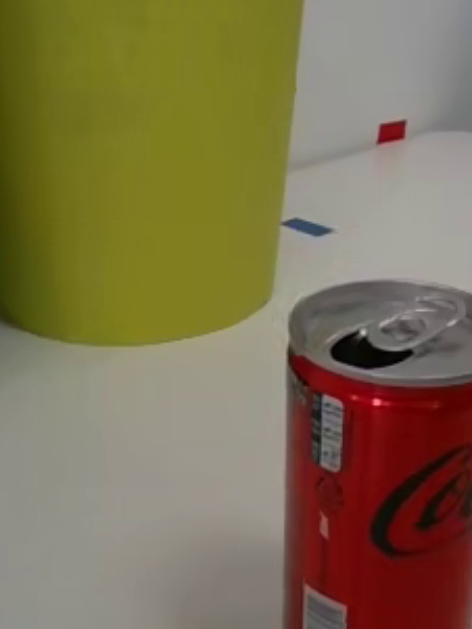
Measured in 3D, the distance from the spot at pixel <21, 74> to the spot at pixel <245, 218> is 5 in.
The z-distance from the camera to the spot at pixel <404, 437> is 7 in.
In this image, the depth of the spot at pixel <76, 504> is roughly 12 in.
The estimated depth of the spot at pixel <395, 109> from the camera is 30 in.
